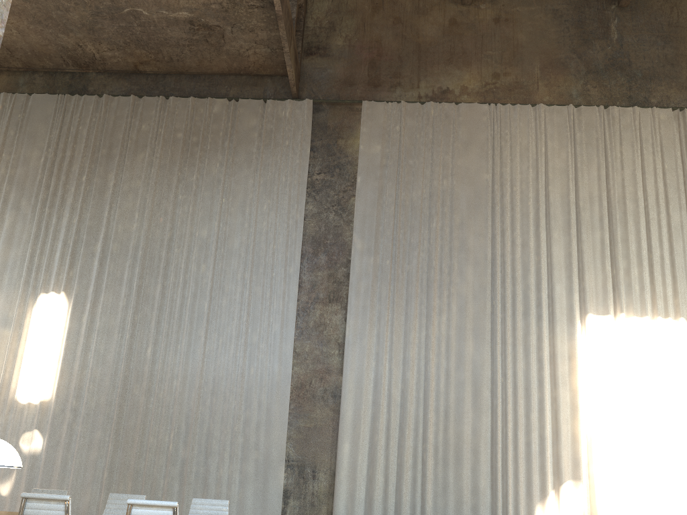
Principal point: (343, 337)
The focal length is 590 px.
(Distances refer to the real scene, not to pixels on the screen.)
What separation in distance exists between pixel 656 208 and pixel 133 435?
10.2 m

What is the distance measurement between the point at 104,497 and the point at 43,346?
2.97 m

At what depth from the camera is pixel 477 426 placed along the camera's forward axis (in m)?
9.89

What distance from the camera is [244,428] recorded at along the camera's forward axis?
10.1 m

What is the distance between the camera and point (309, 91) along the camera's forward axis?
1195cm

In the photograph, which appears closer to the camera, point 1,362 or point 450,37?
point 1,362

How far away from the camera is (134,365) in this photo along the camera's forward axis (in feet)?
34.3

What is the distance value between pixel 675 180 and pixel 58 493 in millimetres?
11322

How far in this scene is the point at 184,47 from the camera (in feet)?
37.5

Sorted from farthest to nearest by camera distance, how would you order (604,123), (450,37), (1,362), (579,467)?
1. (450,37)
2. (604,123)
3. (1,362)
4. (579,467)

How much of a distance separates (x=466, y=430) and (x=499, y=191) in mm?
4542

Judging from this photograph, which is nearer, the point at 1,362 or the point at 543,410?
the point at 543,410

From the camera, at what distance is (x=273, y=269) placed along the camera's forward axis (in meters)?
10.8

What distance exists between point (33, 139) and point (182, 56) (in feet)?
11.1

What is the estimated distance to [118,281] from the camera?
428 inches

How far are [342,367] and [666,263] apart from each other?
6054 millimetres

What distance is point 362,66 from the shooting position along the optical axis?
12.1 meters

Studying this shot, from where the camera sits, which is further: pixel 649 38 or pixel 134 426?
pixel 649 38

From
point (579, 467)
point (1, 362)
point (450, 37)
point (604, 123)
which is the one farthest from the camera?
point (450, 37)

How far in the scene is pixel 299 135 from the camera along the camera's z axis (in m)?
11.5

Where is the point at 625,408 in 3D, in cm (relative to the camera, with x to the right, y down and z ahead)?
(471, 118, 984)

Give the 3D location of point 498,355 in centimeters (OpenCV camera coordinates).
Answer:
(266, 31, 1014)

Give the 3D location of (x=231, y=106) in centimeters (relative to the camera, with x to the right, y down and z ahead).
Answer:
(-223, -461, 1178)
